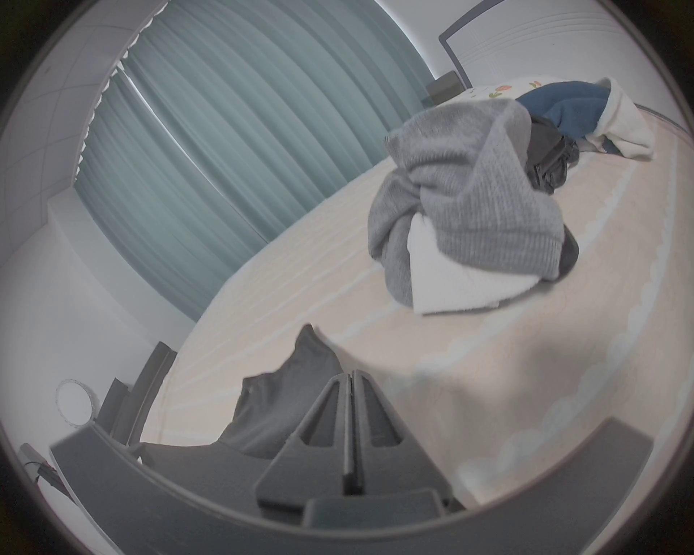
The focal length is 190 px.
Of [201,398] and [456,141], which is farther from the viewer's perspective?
[201,398]

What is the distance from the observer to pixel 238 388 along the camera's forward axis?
0.248 meters

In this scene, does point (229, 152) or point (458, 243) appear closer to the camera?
point (458, 243)

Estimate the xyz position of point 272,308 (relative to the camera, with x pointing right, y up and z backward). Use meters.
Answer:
(-0.158, -0.066, -0.384)

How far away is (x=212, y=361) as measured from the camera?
0.406 m

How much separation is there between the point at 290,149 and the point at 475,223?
135.2cm

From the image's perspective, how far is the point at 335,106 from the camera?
37.28 inches

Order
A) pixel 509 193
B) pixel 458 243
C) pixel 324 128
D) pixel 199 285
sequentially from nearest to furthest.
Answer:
1. pixel 509 193
2. pixel 458 243
3. pixel 324 128
4. pixel 199 285

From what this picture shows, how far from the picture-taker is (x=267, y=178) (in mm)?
1162

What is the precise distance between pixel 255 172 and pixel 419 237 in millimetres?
1389

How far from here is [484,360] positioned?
0.104m

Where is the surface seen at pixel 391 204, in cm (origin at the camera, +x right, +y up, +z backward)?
(5.1, 8.3, -20.2)

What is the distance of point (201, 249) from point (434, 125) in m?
1.908

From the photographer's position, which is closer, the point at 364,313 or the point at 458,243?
the point at 458,243

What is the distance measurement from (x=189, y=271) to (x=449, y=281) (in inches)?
86.43

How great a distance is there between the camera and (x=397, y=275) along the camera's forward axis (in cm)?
18.1

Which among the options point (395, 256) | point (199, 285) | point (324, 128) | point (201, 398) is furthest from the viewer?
point (199, 285)

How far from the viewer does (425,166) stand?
14.2 cm

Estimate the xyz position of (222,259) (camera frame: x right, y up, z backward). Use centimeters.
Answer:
(-112.2, 16.5, -150.3)

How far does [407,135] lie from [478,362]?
20.5 cm

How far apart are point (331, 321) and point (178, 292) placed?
241.5cm

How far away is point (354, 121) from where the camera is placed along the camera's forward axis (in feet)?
3.309

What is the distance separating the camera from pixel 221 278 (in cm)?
161.9
